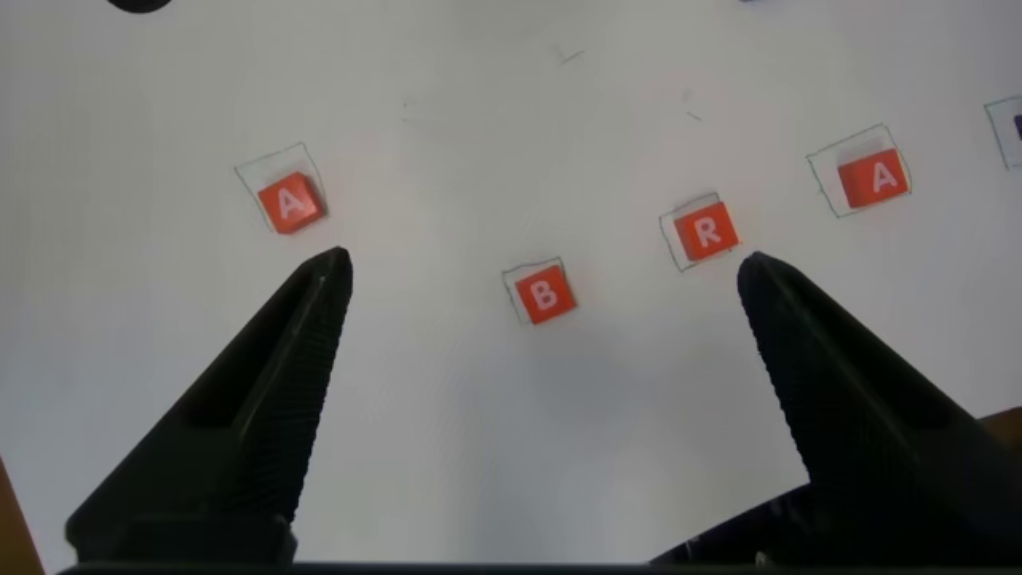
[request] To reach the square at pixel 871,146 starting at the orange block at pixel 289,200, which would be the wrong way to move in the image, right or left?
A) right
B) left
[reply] B) left
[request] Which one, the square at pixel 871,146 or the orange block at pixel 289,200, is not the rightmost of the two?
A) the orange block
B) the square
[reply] A) the orange block
